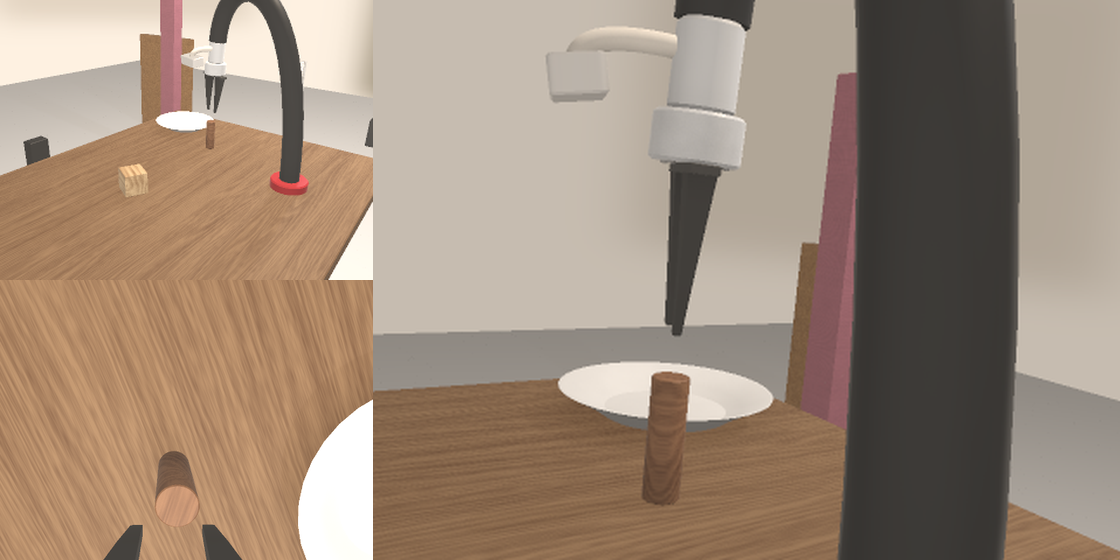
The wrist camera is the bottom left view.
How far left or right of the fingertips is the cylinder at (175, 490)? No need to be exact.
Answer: 2 millimetres right
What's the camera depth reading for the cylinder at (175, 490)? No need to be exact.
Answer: 175 millimetres
